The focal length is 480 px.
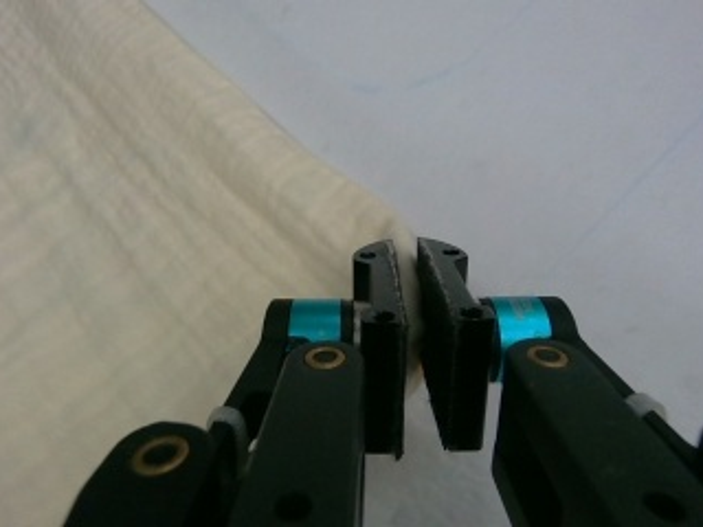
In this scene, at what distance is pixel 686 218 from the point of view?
0.430ft

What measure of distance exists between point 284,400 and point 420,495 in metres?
0.069

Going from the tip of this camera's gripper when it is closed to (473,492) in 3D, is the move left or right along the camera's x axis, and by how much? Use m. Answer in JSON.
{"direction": "right", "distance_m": 0.019}

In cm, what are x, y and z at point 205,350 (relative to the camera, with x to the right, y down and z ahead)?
(-3.8, 2.3, 12.5)

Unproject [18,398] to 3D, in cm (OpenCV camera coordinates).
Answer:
(-9.6, 3.9, 13.8)

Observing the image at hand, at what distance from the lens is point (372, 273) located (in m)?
0.091

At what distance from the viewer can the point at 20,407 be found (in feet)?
0.447

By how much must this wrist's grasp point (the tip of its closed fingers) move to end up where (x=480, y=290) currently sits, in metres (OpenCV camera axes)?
(0.026, 0.001, 0.019)

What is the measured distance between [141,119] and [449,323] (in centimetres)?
14.4

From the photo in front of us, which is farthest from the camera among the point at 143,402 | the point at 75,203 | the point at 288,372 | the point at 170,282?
the point at 75,203

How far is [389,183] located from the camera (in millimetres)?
150

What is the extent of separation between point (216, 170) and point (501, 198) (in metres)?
0.087

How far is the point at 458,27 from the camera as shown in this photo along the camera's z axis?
175 millimetres

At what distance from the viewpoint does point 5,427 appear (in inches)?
5.28

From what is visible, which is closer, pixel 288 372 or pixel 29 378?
pixel 288 372

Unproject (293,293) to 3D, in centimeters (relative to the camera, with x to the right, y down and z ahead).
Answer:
(-1.5, 0.8, 12.5)

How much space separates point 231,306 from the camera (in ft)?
0.429

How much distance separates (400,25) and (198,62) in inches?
3.01

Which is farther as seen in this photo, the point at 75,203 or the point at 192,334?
the point at 75,203

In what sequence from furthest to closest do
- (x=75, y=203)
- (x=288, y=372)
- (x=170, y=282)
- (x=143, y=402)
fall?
(x=75, y=203) → (x=170, y=282) → (x=143, y=402) → (x=288, y=372)

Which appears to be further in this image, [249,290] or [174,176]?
[174,176]

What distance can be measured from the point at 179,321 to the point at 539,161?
11.6 cm

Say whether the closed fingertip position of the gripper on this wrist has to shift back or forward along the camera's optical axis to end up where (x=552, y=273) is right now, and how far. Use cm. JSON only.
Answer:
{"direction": "forward", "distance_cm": 1.8}

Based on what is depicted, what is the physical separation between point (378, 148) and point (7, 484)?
14.3 cm

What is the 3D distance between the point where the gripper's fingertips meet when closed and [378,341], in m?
0.037

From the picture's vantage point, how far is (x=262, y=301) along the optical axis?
0.422 feet

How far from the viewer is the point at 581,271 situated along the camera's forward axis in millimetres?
129
